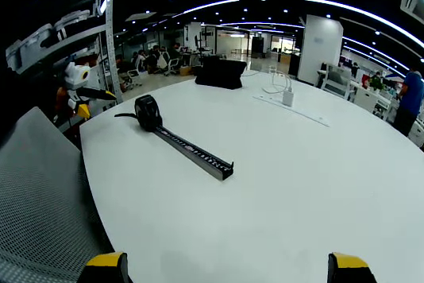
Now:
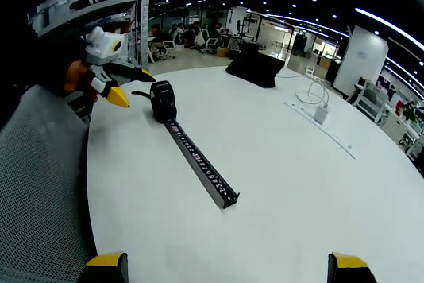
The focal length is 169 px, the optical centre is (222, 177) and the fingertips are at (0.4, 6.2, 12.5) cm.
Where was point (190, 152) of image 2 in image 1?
[183, 146]
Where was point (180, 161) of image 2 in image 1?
[175, 155]
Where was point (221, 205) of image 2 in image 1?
[221, 177]
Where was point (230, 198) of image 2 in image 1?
[226, 169]
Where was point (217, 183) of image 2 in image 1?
[212, 161]
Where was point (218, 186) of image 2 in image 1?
[214, 163]
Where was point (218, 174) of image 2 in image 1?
[211, 155]
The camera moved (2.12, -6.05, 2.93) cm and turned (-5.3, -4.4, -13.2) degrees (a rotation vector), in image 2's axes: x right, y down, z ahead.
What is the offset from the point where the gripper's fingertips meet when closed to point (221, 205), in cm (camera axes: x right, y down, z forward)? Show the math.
In image 1: (221, 177)
Lens distortion: small
With the camera's turn undone = (221, 177) rotated by (5.3, 4.4, 13.2) degrees = (236, 163)
Disparity in y = 163 − 205 = -42 px
Pixels from centre = 163 − 177 = -14 px
Depth = (focal length × move down − pixels from centre × move ahead) / disparity = (169 × (-6.05) − (-14) × 2.93) / (-42) = (-1022.45 − (-41.02)) / (-42) = -981.43 / (-42) = 23.4 cm
Right of the camera = (x − centre x) × depth / focal length = (221 − 222) × 23.4 / 169 = -0.1 cm
Down from the camera = (y − centre y) × depth / focal length = (205 − 177) × 23.4 / 169 = 3.9 cm
Offset = (right, down, depth) − fingertips = (-0.1, 3.9, 23.4) − (0.4, 6.2, 12.5) = (-0.5, -2.3, 10.9) cm
If I closed now, would that point be between the fingertips? no
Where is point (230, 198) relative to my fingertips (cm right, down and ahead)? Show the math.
In image 1: (226, 169)
Lens distortion: small
With the camera's turn undone = (226, 169) rotated by (5.3, 4.4, 13.2) degrees = (243, 156)
Disparity in y = 156 − 198 = -42 px
Pixels from centre = 156 − 177 = -21 px
Depth = (focal length × move down − pixels from centre × move ahead) / disparity = (169 × (-6.05) − (-21) × 2.93) / (-42) = (-1022.45 − (-61.53)) / (-42) = -960.92 / (-42) = 22.9 cm
Right of the camera = (x − centre x) × depth / focal length = (230 − 222) × 22.9 / 169 = 1.1 cm
Down from the camera = (y − centre y) × depth / focal length = (198 − 177) × 22.9 / 169 = 2.8 cm
Offset = (right, down, depth) − fingertips = (1.1, 2.8, 22.9) − (0.4, 6.2, 12.5) = (0.7, -3.4, 10.4) cm
If I closed now, would that point be between the fingertips? no
